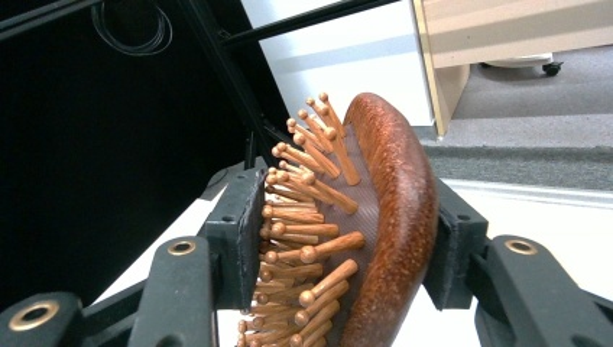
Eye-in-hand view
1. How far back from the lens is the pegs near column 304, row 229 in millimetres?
approx. 89 mm
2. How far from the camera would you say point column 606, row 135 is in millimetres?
approx. 1090 mm
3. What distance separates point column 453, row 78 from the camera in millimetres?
approx. 1453 mm
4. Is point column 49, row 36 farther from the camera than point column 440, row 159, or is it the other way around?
point column 440, row 159
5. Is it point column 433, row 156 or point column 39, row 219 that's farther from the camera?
point column 433, row 156
